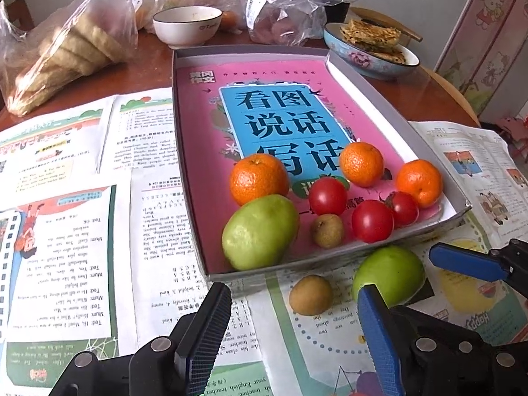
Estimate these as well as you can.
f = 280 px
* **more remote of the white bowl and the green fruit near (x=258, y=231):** white bowl
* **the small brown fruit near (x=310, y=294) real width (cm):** 2.8
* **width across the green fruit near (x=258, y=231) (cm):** 4.5
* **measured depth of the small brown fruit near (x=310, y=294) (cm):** 16.0
